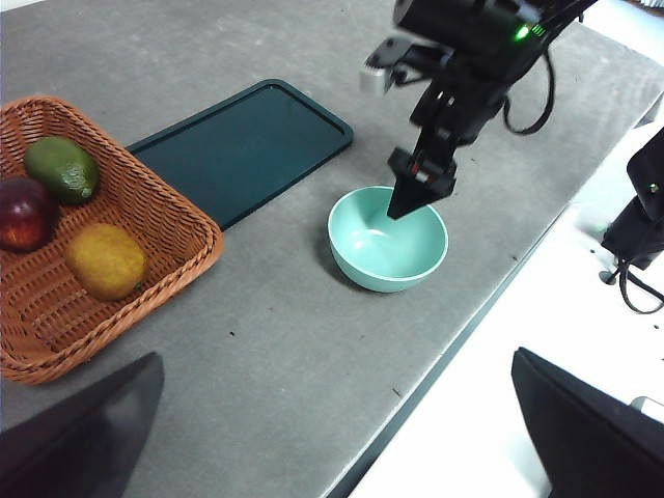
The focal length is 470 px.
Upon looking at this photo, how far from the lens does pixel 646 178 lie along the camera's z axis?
47.9 cm

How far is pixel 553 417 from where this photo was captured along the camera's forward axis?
0.10 metres

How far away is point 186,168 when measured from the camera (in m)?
0.55

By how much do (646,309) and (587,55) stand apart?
1.754ft

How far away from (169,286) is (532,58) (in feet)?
1.09

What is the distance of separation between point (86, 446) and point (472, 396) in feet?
1.28

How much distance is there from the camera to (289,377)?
416mm

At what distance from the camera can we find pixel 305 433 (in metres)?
0.39

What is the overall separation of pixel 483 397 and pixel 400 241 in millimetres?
174

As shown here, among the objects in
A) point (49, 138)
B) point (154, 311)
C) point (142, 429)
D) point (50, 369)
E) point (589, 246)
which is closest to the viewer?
point (142, 429)

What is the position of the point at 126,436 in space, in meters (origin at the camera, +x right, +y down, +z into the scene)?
(-0.047, 0.041, 0.104)

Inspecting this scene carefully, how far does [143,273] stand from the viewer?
41.7cm

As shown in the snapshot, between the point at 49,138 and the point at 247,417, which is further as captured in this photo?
the point at 49,138

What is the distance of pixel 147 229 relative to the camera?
470mm

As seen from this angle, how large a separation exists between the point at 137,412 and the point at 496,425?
37.8cm

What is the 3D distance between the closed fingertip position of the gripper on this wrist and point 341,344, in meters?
0.32

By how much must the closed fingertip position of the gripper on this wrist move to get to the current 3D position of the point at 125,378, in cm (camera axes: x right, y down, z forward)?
(-4.9, -0.1, -1.8)

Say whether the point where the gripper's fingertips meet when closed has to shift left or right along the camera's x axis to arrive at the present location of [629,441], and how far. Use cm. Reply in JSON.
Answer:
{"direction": "right", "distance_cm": 4.7}

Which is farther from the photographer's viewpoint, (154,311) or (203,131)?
(203,131)

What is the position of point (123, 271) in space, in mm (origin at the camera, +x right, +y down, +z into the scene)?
(-183, 19, 402)

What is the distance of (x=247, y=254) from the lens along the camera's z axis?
488 millimetres

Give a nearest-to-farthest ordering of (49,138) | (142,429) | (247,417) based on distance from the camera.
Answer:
(142,429), (247,417), (49,138)

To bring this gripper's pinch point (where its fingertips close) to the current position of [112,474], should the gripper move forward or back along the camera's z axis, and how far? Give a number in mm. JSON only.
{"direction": "back", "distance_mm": 23}

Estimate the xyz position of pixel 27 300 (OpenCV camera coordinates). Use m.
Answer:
(-0.275, 0.045, 0.417)

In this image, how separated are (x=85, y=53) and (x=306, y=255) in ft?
1.48

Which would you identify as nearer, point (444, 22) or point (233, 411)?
point (444, 22)

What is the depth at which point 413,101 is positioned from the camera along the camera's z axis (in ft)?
2.26
